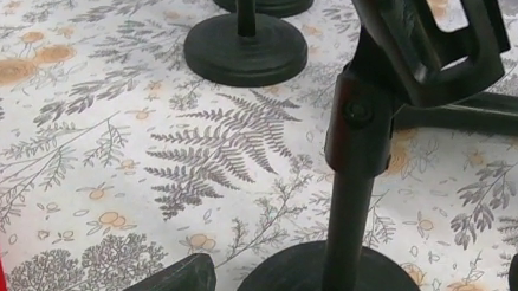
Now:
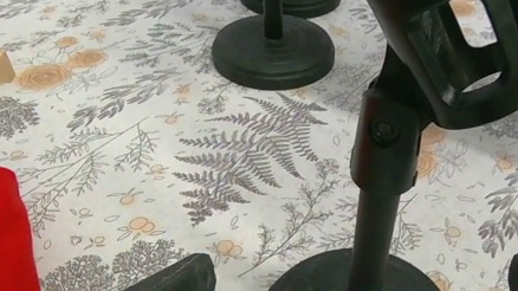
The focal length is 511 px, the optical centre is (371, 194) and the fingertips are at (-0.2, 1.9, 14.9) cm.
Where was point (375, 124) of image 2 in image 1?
[349, 106]
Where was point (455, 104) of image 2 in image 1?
[427, 82]
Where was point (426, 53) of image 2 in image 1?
[399, 33]
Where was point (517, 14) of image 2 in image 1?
out of view
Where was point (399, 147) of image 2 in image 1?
[372, 129]
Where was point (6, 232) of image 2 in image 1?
out of view
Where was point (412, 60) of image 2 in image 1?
[385, 40]
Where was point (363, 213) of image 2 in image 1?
[337, 197]
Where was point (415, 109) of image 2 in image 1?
[389, 90]
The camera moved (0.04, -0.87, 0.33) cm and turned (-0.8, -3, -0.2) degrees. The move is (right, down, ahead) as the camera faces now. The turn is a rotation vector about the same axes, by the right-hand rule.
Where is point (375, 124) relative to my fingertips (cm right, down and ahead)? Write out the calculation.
Same point in image 1: (349, 106)
Lens distortion: small
Corrected for the turn = (349, 106) rotated by (0.8, 3, 0.2) degrees = (376, 99)
Disparity in y = 99 − 124 = -25 px
Pixels from centre = 99 − 194 = -95 px
Depth = (focal length × move down − pixels from centre × move ahead) ÷ disparity = (511 × (-0.87) − (-95) × 0.33) ÷ (-25) = (-444.57 − (-31.35)) ÷ (-25) = -413.22 ÷ (-25) = 16.5 cm
Right of the camera = (x − centre x) × depth ÷ focal length = (375 − 371) × 16.5 ÷ 511 = 0.1 cm
Down from the camera = (y − centre y) × depth ÷ focal length = (124 − 194) × 16.5 ÷ 511 = -2.3 cm
Offset = (right, down, depth) − fingertips = (0.1, -2.3, 16.5) − (-0.2, 1.9, 14.9) = (0.3, -4.2, 1.6) cm
Between the fingers? no
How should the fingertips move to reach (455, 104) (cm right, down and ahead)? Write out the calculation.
Same point in image 1: (427, 82)
Lens distortion: small
Corrected for the turn = (427, 82) rotated by (0.8, 3, 0.2) degrees = (455, 74)
Disparity in y = 74 − 104 = -30 px
Pixels from centre = 74 − 194 = -120 px
Depth = (focal length × move down − pixels from centre × move ahead) ÷ disparity = (511 × (-0.87) − (-120) × 0.33) ÷ (-30) = (-444.57 − (-39.6)) ÷ (-30) = -404.97 ÷ (-30) = 13.5 cm
Right of the camera = (x − centre x) × depth ÷ focal length = (455 − 371) × 13.5 ÷ 511 = 2.2 cm
Down from the camera = (y − centre y) × depth ÷ focal length = (104 − 194) × 13.5 ÷ 511 = -2.4 cm
Offset = (right, down, depth) − fingertips = (2.2, -2.4, 13.5) − (-0.2, 1.9, 14.9) = (2.4, -4.3, -1.4) cm
Between the fingers? no
